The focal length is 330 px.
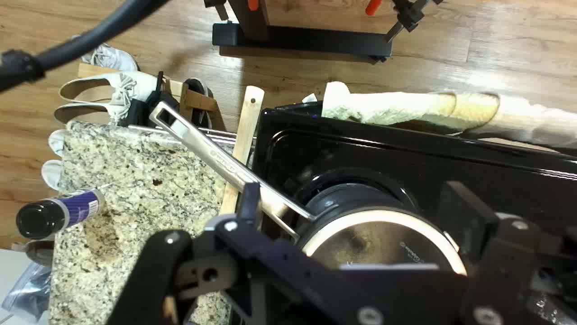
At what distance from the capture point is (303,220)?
337mm

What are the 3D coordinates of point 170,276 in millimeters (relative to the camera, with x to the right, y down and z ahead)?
(-33, 31, 90)

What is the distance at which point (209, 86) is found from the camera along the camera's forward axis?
1.342 meters

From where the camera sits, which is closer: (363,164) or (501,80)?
(363,164)

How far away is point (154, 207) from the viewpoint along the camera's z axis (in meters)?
0.494

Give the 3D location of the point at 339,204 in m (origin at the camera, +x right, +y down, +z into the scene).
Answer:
(0.051, 0.043, 0.350)

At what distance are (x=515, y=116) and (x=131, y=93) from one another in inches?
32.44

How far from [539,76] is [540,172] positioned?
1.180 metres

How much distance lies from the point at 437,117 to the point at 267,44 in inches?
35.44

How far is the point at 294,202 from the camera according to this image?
1.089 feet

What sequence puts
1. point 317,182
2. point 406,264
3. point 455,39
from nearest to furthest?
point 406,264 < point 317,182 < point 455,39

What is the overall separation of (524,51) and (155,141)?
1.477 metres

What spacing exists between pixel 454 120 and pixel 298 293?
0.499 meters

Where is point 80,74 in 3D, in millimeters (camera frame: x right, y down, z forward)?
(-561, -236, 881)

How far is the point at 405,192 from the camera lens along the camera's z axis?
0.442m

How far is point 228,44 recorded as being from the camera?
4.077 feet

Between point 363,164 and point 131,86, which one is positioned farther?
point 131,86

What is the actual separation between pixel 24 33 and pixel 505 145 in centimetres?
172.6

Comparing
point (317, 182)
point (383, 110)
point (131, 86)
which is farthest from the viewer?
point (131, 86)

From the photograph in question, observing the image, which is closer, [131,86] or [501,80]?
[131,86]

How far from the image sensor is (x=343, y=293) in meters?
0.076

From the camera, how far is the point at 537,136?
501 mm

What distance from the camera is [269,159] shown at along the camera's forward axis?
446 millimetres
